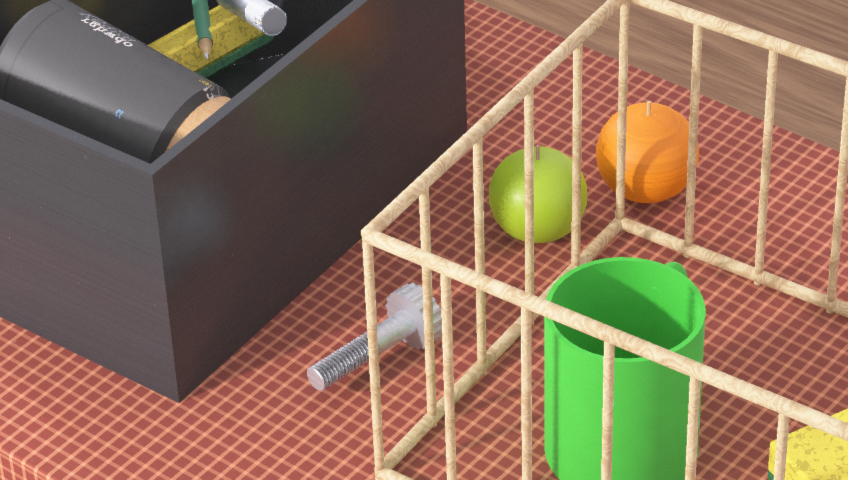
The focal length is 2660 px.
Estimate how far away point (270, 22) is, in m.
1.637
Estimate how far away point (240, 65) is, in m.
1.699
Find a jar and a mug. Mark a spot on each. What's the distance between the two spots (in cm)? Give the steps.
Jar: at (102, 81), depth ≈ 154.0 cm
Mug: at (639, 383), depth ≈ 143.2 cm
Difference in the image plane ≈ 34.6 cm
Depth difference = 154.0 − 143.2 = 10.8 cm
Total distance = √(difference in the image plane² + depth difference²) = √(34.6² + 10.8²) = 36.2 cm
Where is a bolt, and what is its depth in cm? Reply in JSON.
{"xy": [389, 335], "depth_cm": 156.7}
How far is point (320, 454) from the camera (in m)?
1.526
